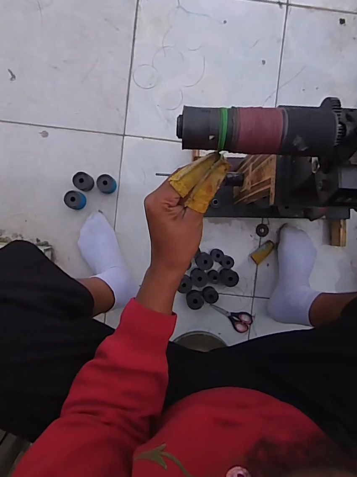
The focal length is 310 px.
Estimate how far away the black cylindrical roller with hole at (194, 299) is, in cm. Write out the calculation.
Edges: (194, 289), (194, 310)
Physical span ≈ 5.5 cm
Span in the image = 310 - 289 = 21 px
Depth = focal length × physical span / span in the image = 310 × 5.5 / 21 = 81.2 cm
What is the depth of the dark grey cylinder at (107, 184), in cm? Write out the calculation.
Edges: (96, 184), (116, 184)
Physical span ≈ 5.4 cm
Span in the image = 116 - 96 = 20 px
Depth = focal length × physical span / span in the image = 310 × 5.4 / 20 = 83.7 cm
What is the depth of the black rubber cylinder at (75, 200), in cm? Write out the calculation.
Edges: (63, 200), (86, 200)
Physical span ≈ 6.1 cm
Span in the image = 86 - 63 = 23 px
Depth = focal length × physical span / span in the image = 310 × 6.1 / 23 = 82.2 cm
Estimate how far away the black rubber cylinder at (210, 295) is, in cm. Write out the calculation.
Edges: (210, 286), (210, 304)
Physical span ≈ 4.9 cm
Span in the image = 304 - 286 = 18 px
Depth = focal length × physical span / span in the image = 310 × 4.9 / 18 = 84.4 cm
